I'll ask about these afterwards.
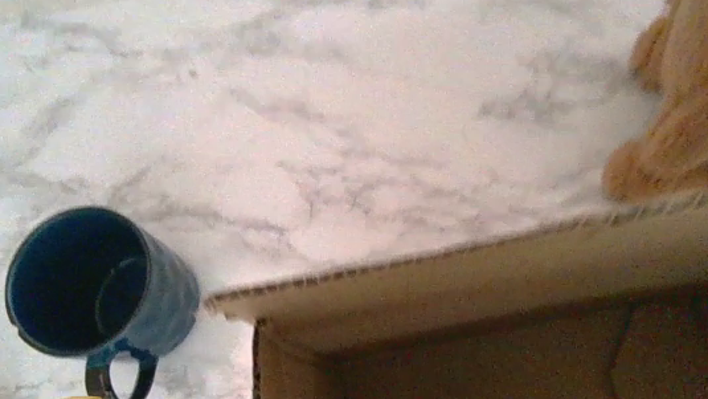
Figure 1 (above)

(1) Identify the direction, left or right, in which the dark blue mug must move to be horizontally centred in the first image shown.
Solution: right
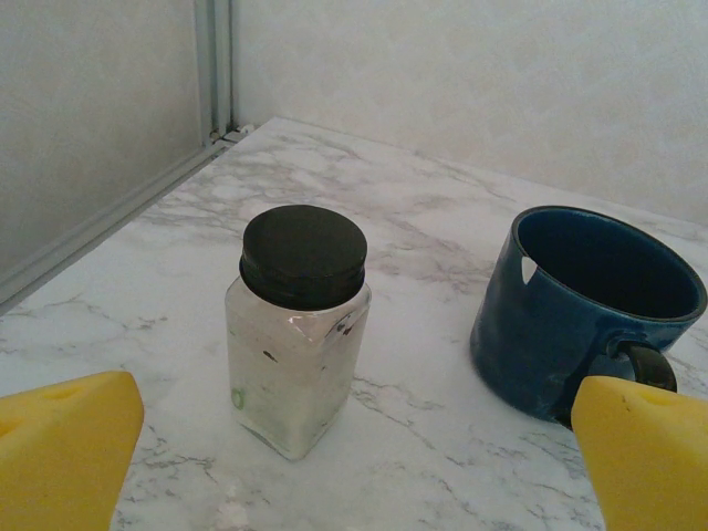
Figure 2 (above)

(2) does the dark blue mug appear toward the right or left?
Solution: right
